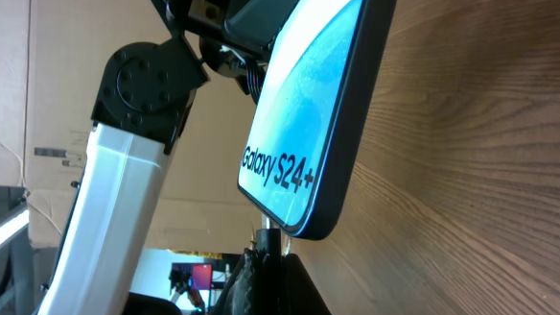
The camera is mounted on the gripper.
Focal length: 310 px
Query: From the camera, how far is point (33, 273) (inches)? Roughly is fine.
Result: Roughly 125 in from the viewpoint.
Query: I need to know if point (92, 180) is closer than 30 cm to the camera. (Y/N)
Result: Y
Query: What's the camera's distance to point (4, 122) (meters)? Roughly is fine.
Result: Roughly 0.71 m.
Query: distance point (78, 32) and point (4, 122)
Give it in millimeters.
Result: That's roughly 270 mm.
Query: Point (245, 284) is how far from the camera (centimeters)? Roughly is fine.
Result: Maybe 7 cm.
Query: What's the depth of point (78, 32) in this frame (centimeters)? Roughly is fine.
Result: 71 cm.
